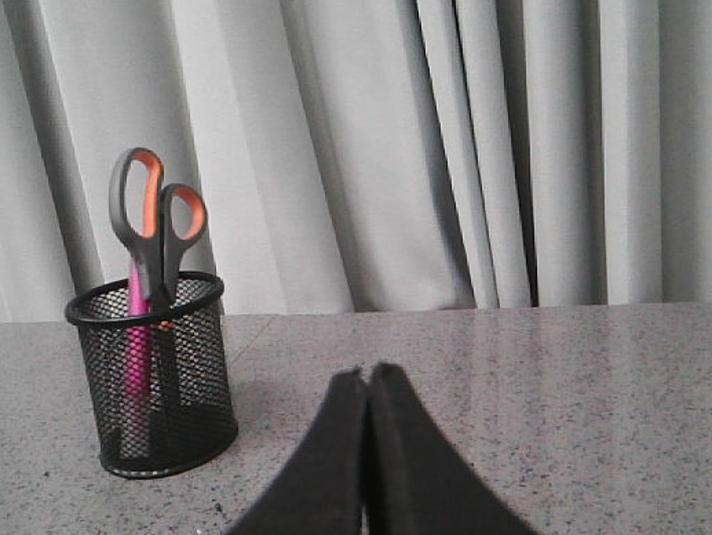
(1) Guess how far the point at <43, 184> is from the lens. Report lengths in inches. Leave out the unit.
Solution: 26.8
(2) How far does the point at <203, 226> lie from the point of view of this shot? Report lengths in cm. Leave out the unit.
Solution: 47.3
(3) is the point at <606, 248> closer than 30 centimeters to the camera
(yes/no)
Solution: no
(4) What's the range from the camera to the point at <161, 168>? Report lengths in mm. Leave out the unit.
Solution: 454
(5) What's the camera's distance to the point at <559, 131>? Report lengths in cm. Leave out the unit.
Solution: 56.5
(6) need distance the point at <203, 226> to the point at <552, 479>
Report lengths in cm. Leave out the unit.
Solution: 27.7
